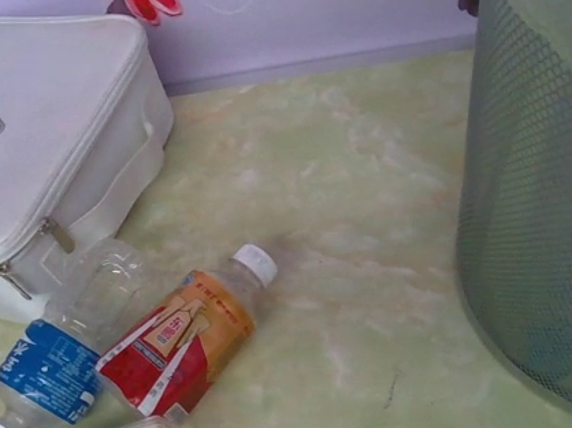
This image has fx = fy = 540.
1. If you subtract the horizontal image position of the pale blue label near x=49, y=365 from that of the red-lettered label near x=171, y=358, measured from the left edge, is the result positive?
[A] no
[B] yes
[B]
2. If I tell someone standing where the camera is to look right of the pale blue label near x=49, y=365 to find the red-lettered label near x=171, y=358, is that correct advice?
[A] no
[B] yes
[B]
